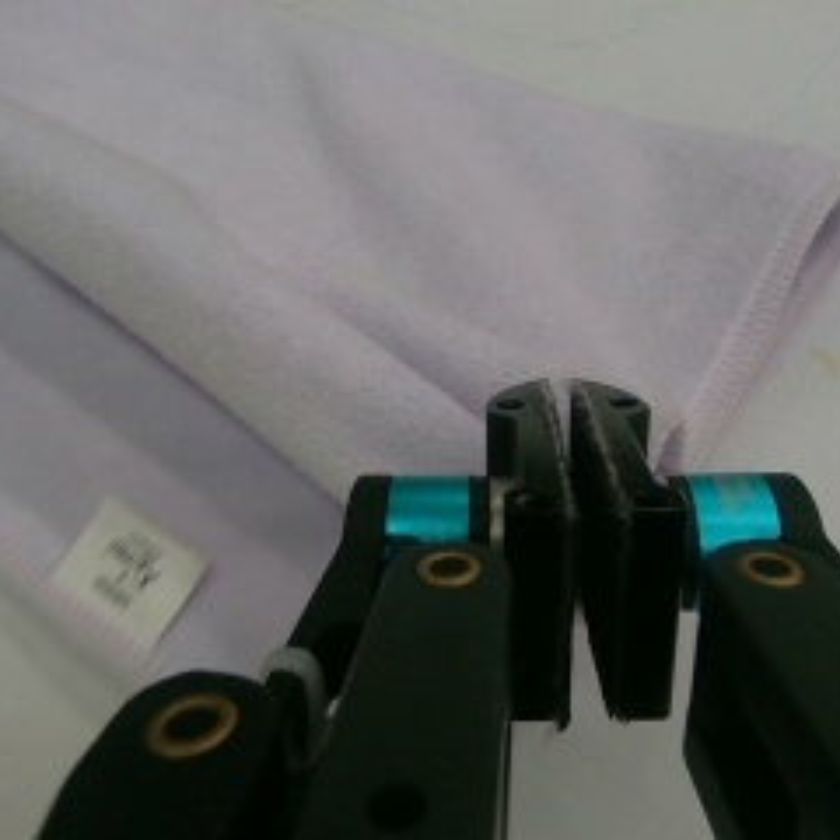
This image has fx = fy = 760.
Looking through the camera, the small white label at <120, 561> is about 15.7 centimeters away.
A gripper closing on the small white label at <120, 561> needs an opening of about 2.1 centimeters.
